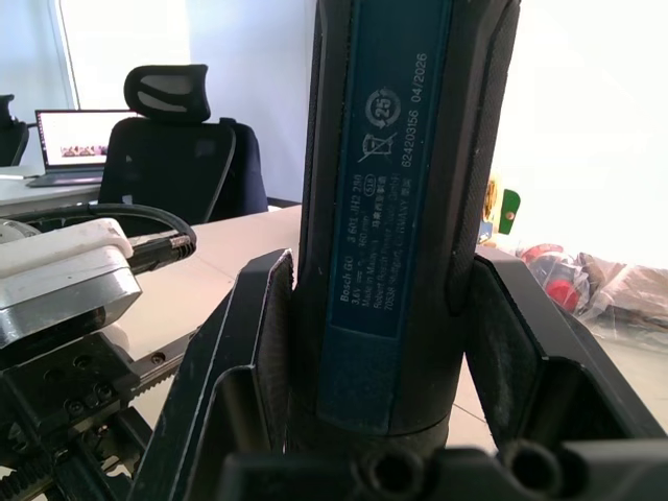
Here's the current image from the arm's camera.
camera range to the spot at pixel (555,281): 17.9 inches.
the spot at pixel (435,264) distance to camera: 2.9 inches.
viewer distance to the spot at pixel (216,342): 2.5 inches.
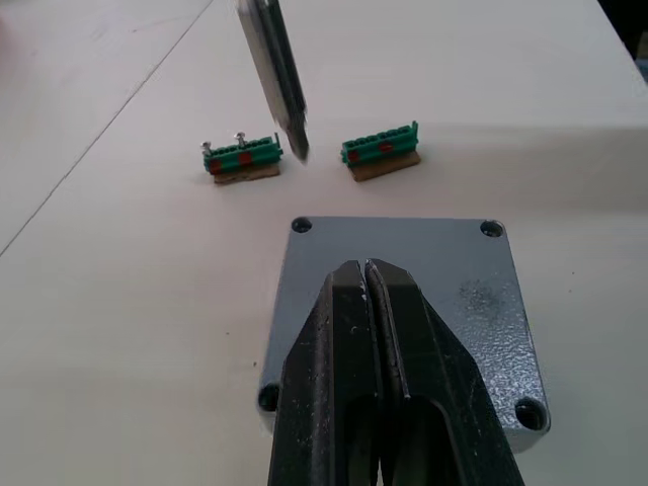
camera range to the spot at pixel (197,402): 6.3 inches.
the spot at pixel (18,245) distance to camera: 9.0 inches.
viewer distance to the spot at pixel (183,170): 10.1 inches.
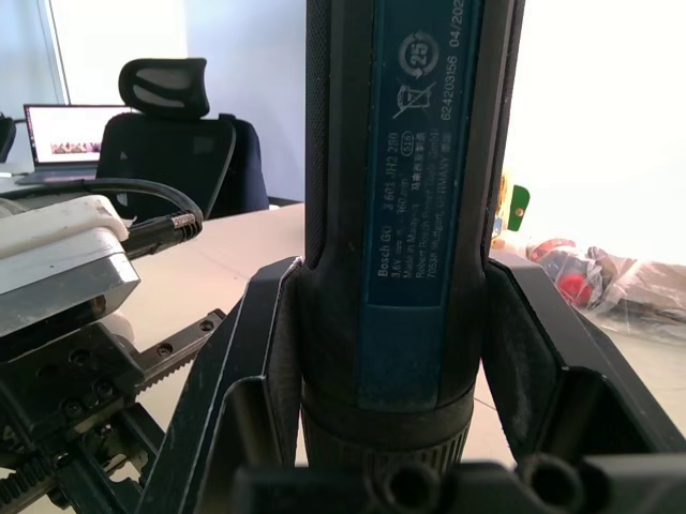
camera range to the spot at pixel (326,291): 3.0 inches.
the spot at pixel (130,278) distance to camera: 4.0 inches.
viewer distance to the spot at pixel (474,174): 2.6 inches.
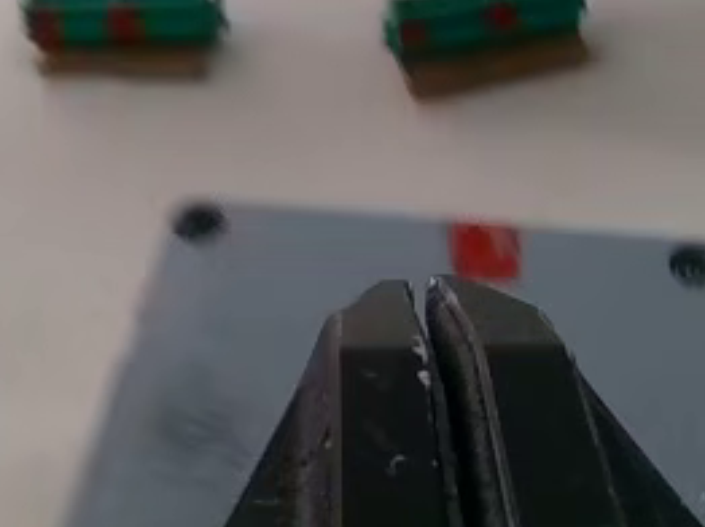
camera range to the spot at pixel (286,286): 5.4 inches.
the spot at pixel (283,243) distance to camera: 5.6 inches.
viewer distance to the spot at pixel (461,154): 9.1 inches.
